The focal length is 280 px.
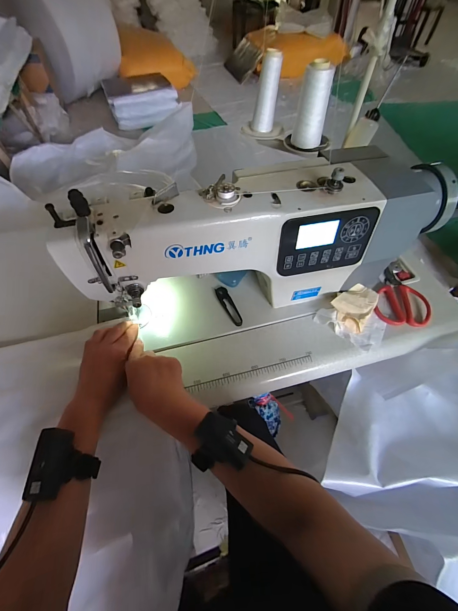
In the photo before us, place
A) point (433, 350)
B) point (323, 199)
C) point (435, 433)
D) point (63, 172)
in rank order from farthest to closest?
point (63, 172) > point (435, 433) > point (433, 350) > point (323, 199)

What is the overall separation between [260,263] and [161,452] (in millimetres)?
325

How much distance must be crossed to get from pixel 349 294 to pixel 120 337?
442 millimetres

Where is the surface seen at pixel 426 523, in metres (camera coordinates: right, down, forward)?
(0.396, 0.437, 0.553)

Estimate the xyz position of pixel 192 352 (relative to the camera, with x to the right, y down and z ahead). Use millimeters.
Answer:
(-64, 83, 486)

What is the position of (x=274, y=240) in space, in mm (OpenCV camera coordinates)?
(66, -94, 401)

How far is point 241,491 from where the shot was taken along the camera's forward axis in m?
0.353

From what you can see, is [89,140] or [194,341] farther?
[89,140]

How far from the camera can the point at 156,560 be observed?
385mm

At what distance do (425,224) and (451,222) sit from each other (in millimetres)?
2153

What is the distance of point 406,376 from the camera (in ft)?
1.818

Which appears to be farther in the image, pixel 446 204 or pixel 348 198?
pixel 446 204

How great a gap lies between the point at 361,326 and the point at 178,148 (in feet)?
5.128

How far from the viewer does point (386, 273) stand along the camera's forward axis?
601 millimetres

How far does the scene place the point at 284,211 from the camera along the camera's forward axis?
372 millimetres

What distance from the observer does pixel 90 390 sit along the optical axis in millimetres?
409

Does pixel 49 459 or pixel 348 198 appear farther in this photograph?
pixel 348 198

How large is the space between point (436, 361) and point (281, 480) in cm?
38.2

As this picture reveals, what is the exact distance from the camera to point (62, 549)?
30.5 centimetres

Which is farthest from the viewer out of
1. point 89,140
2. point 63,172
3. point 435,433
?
point 89,140

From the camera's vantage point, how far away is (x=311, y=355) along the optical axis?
497mm

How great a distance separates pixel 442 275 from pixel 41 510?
6.339 ft

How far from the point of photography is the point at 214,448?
1.120ft
